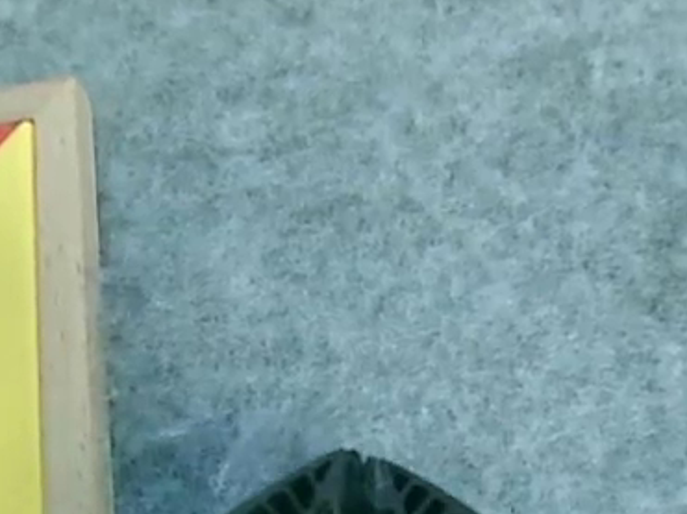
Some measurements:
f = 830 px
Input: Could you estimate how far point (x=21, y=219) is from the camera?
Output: The camera is 6.9 in from point (x=21, y=219).
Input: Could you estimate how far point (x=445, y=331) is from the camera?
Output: The camera is 6.4 in from point (x=445, y=331).
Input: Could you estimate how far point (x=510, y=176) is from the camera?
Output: The camera is 6.9 in from point (x=510, y=176).
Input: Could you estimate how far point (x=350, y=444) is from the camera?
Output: The camera is 6.1 in from point (x=350, y=444).
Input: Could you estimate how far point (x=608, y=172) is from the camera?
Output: The camera is 6.8 in from point (x=608, y=172).
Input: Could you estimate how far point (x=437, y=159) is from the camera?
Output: The camera is 7.1 in from point (x=437, y=159).
